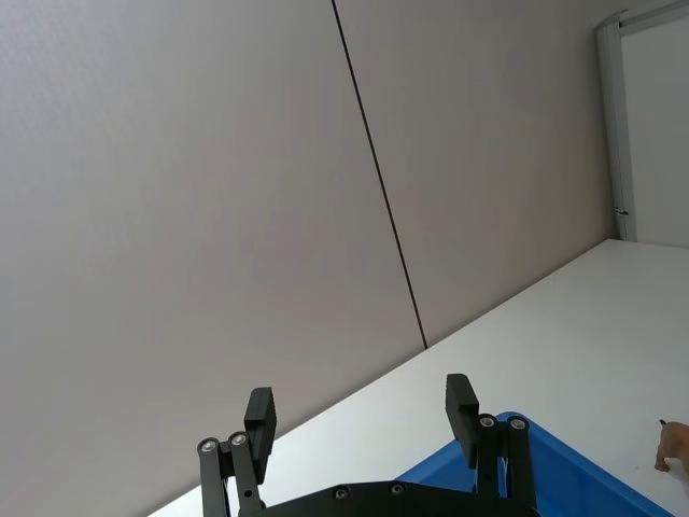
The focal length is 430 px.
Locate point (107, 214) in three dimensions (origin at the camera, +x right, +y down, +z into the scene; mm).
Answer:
(-229, -36, 403)

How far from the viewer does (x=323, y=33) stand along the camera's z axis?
1.569 ft

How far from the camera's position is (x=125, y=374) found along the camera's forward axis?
1.406ft

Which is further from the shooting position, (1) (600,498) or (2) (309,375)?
(2) (309,375)

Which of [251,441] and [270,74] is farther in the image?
[270,74]

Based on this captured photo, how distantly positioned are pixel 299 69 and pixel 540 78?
38.7 centimetres

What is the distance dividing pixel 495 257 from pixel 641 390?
0.263 m

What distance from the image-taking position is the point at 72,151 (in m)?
0.384

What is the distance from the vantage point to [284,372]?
1.675 feet

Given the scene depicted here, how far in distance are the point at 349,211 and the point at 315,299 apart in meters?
0.115

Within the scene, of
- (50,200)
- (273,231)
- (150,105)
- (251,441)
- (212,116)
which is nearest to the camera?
(251,441)

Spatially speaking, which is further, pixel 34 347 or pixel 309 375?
pixel 309 375

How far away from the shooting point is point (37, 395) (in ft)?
1.295

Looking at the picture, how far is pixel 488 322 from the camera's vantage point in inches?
24.41

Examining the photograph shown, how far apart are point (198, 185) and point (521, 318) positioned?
1.540 ft

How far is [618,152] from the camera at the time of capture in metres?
0.679

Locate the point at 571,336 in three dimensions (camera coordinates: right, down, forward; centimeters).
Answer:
(28.8, 10.8, 54.0)

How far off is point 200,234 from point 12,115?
186 mm

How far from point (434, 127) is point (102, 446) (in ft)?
1.742

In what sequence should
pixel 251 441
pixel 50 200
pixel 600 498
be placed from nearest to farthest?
pixel 251 441 → pixel 600 498 → pixel 50 200

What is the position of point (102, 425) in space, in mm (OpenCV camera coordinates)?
(-246, 175, 425)

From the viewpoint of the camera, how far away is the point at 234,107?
1.457 feet

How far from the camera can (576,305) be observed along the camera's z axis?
1.965ft
